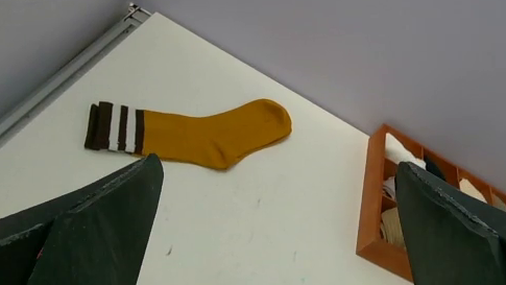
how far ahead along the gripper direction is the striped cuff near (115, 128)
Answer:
24.2 cm
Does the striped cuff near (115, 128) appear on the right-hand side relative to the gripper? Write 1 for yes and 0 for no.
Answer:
0
